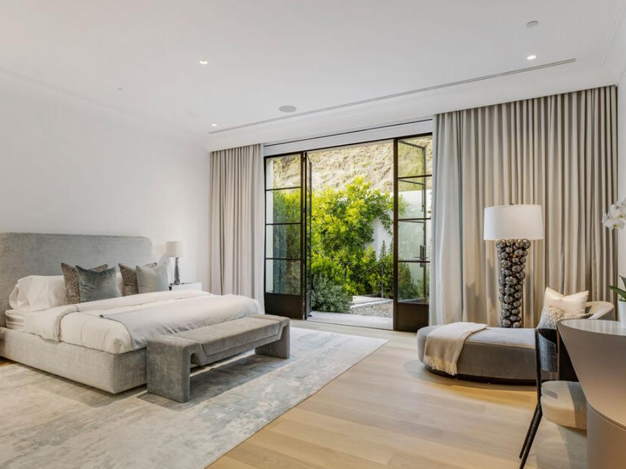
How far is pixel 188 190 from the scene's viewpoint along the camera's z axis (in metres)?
6.30

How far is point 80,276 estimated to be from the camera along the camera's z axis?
3982 millimetres

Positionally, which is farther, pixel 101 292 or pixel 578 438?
pixel 101 292

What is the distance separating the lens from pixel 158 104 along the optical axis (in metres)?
4.98

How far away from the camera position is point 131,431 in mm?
2387

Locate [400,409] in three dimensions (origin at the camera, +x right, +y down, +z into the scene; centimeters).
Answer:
(61, 123, 281)

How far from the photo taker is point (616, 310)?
4.02m

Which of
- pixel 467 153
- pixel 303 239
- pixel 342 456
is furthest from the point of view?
pixel 303 239

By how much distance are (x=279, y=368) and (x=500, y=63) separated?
3.58m

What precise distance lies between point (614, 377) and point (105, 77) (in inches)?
184

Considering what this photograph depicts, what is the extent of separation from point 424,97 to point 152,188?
3.82m

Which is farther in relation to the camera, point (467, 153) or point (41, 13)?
point (467, 153)

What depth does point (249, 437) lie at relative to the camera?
93.3 inches

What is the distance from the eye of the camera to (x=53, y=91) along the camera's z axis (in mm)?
4379

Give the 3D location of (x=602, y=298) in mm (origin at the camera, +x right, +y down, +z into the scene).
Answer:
(2868, 645, 4112)

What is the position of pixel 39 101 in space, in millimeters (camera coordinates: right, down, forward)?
(-3031, -1472, 4381)

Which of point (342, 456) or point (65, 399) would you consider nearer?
point (342, 456)

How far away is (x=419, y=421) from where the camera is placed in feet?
8.60

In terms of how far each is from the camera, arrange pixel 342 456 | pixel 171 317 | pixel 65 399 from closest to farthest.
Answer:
pixel 342 456
pixel 65 399
pixel 171 317

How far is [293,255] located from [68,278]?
3138 millimetres

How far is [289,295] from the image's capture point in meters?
6.25

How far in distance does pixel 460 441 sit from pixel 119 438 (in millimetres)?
2010

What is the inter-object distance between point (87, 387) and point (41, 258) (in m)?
1.81
